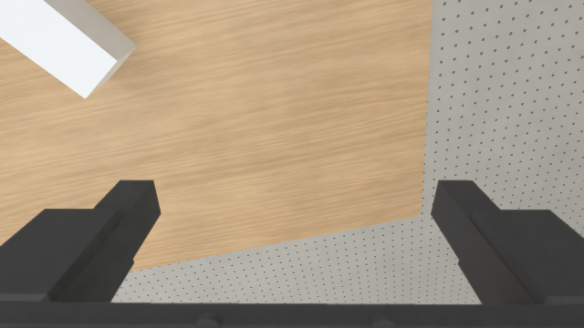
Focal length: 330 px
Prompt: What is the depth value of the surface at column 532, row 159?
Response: 31.2 cm

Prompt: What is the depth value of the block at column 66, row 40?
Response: 18.5 cm

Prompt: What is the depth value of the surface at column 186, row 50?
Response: 23.0 cm

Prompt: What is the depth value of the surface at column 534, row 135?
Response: 29.6 cm

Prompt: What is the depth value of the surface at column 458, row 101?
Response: 27.2 cm

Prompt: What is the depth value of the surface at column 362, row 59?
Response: 24.5 cm

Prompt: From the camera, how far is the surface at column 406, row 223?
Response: 34.3 cm

